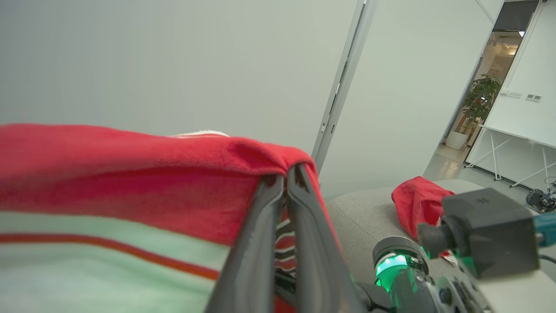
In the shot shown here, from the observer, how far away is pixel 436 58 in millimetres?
956

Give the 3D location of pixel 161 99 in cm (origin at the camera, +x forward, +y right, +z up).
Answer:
(51.4, -28.4, 12.1)

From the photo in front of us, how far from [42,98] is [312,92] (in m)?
0.681

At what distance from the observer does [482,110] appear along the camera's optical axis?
3.564 metres

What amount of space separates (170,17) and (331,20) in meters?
0.454

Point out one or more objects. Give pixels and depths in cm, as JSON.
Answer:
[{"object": "plain red garment", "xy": [417, 209], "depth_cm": 47.4}]

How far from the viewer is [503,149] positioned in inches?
118.48

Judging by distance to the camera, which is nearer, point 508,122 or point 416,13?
point 416,13

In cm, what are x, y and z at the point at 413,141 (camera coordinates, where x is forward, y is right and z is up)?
(115.6, 74.6, 4.5)

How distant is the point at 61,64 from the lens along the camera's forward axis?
1.304 feet

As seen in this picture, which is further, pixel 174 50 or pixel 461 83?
pixel 461 83

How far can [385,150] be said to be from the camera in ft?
3.506

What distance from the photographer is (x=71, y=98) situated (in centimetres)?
42.8

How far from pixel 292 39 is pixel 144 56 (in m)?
0.382

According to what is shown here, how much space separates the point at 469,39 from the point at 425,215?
1088mm

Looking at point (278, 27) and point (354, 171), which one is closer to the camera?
point (278, 27)

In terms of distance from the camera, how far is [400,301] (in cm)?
13.4

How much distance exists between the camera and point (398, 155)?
1147mm
